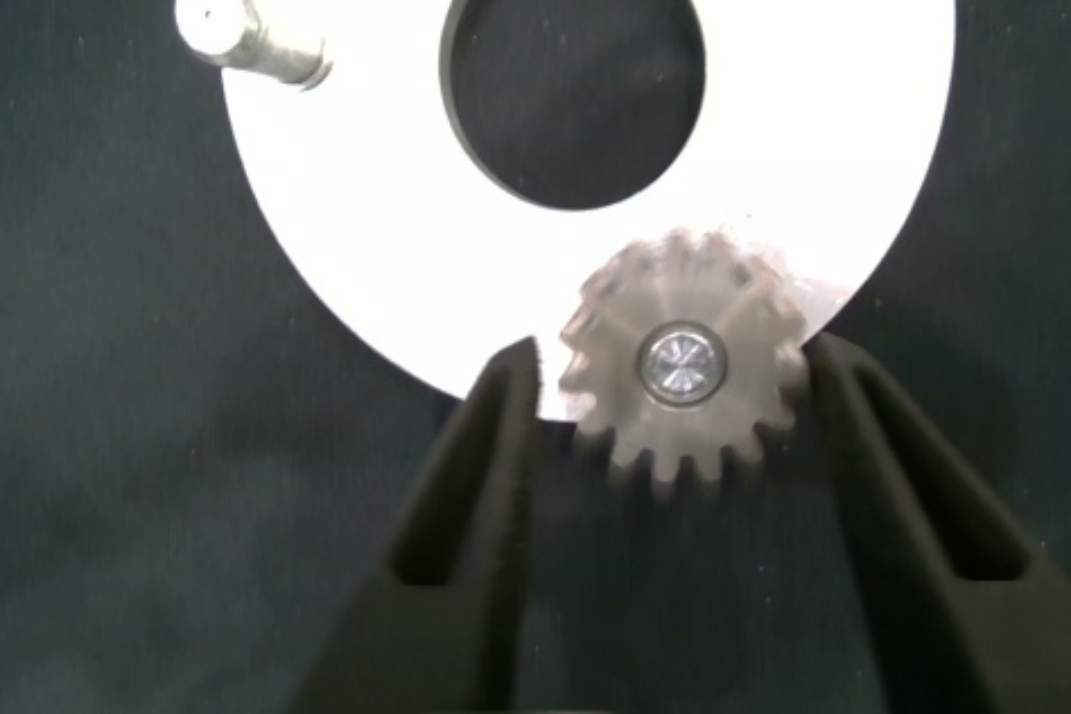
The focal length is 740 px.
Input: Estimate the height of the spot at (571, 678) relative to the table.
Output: Around 0.0 cm
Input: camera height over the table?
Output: Around 15.3 cm
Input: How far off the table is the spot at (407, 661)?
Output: Around 9.6 cm
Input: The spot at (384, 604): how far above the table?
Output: Around 9.1 cm
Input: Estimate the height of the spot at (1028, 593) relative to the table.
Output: Around 8.4 cm
